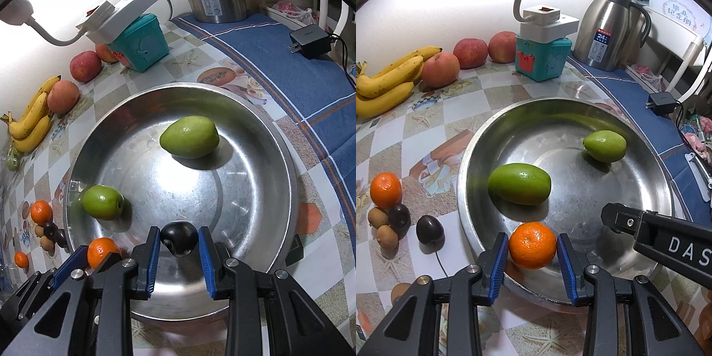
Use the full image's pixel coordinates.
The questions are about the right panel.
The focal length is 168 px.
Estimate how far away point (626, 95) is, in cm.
28.5
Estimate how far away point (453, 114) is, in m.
0.20
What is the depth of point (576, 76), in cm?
28.2
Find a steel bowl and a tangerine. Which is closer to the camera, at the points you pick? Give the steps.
Steel bowl: at (662, 175), depth ≈ 16.4 cm
Tangerine: at (532, 245), depth ≈ 11.2 cm
Compare the depths: 11.2 < 16.4
Answer: tangerine
